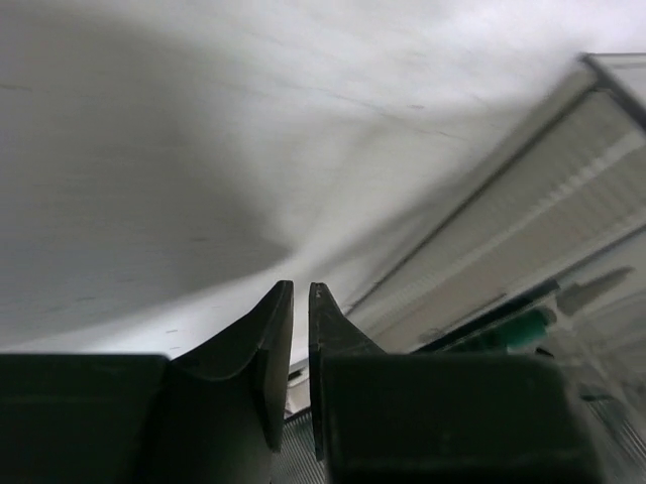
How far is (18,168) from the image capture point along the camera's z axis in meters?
0.062

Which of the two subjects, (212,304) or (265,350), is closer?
(265,350)

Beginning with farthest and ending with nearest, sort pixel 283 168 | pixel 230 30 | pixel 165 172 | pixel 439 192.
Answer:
pixel 439 192
pixel 283 168
pixel 165 172
pixel 230 30

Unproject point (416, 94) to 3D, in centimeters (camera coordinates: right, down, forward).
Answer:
(2.7, -4.0, 10.5)

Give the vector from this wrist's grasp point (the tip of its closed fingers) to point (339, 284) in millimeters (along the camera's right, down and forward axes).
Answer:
(21, 8, 103)

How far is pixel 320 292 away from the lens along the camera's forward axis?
128 mm

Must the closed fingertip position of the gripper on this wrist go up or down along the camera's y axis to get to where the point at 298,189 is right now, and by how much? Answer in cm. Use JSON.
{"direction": "up", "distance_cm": 3.4}

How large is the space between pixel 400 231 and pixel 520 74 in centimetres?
10.3

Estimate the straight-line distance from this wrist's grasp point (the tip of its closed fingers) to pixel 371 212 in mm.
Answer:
46

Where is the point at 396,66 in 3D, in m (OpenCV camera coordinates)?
(0.018, -0.041, 0.090)

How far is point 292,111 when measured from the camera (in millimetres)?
85

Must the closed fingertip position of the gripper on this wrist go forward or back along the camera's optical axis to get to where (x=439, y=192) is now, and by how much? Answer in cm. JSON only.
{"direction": "forward", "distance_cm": 4.0}

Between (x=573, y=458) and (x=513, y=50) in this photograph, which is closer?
(x=573, y=458)

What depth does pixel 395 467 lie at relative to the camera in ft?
0.095

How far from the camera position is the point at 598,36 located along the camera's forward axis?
13.1 cm

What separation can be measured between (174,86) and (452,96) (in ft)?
0.272

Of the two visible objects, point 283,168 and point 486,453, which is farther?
point 283,168

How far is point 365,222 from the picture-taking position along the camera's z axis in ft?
0.572

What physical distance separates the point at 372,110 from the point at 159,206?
0.057m

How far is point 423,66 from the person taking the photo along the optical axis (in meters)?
0.095

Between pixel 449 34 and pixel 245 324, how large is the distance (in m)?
0.084

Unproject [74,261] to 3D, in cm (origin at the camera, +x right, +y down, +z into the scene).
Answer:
(-5.6, 0.4, 9.1)

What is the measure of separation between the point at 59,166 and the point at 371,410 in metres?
0.064

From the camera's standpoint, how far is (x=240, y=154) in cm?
8.9

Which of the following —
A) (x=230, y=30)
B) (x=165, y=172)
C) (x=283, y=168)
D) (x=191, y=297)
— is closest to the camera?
(x=230, y=30)

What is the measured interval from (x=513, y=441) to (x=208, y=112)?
6.8cm

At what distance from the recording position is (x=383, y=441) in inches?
1.20
